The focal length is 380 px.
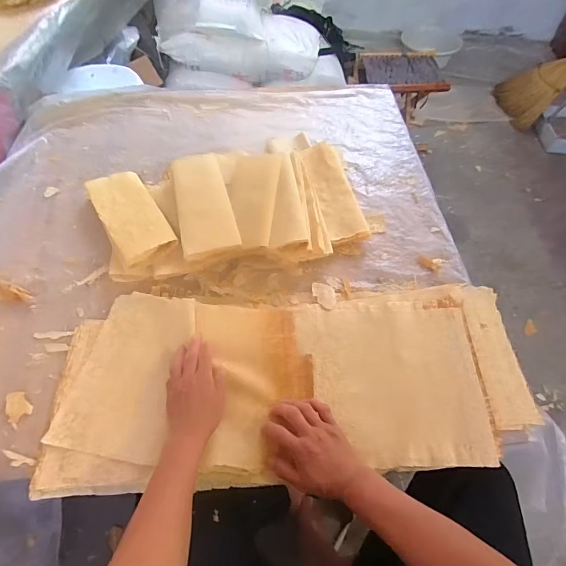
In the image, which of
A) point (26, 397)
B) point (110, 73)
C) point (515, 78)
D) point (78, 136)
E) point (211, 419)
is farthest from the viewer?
point (515, 78)

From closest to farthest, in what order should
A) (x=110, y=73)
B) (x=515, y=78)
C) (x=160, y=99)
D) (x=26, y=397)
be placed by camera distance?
(x=26, y=397) → (x=160, y=99) → (x=110, y=73) → (x=515, y=78)

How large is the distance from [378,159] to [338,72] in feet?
4.15

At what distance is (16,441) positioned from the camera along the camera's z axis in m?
0.58

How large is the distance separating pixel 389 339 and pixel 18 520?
2.223 ft

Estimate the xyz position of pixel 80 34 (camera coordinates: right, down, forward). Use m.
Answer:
(-0.643, -0.788, 1.215)

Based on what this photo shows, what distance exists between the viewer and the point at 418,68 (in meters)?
1.54

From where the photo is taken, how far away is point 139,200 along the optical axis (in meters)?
0.79

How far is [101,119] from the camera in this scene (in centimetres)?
101.0

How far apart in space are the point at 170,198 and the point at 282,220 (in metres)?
0.24

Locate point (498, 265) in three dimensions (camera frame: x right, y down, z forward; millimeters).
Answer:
(772, -62, 1370)

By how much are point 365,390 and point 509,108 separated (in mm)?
1929

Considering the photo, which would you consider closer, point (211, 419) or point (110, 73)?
point (211, 419)

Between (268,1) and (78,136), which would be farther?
(268,1)

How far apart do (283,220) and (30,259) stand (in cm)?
51.4

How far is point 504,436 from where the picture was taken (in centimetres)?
59.1

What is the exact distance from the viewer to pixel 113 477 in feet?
1.79

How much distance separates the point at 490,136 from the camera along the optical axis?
1743mm

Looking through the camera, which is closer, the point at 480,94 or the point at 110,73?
the point at 110,73

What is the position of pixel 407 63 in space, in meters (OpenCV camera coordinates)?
(0.515, -0.906, 1.579)

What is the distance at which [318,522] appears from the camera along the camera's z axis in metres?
0.91

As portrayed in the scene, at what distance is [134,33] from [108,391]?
160.2 centimetres

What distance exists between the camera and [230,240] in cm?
70.8
